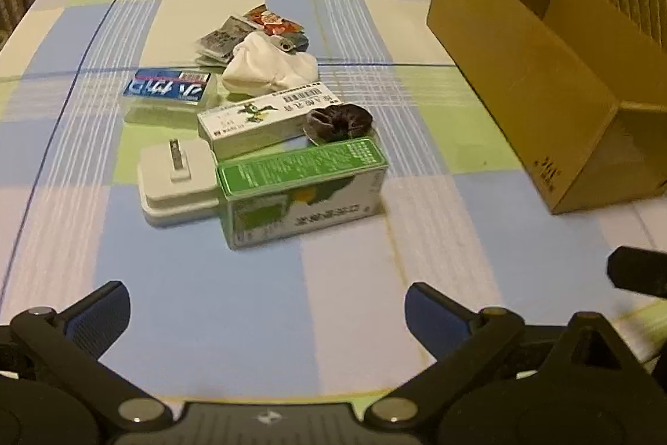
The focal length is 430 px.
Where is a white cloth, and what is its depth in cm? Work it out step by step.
Location: (258, 69)
Endpoints: (233, 55), (297, 86)
Apparent size = √((297 − 233)² + (86 − 55)²) = 71 px
Actual size ≈ 7.0 cm
Distance from the camera = focal length × actual size ÷ apparent size = 430 × 7.0 ÷ 71 = 42.4 cm
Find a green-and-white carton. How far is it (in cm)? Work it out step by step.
Location: (278, 195)
Endpoints: (220, 207), (384, 174)
Apparent size = √((384 − 220)² + (207 − 174)²) = 167 px
Actual size ≈ 12.0 cm
Distance from the camera = focal length × actual size ÷ apparent size = 430 × 12.0 ÷ 167 = 30.9 cm
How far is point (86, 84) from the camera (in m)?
0.445
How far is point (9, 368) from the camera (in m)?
0.080
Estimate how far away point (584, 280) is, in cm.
29.7
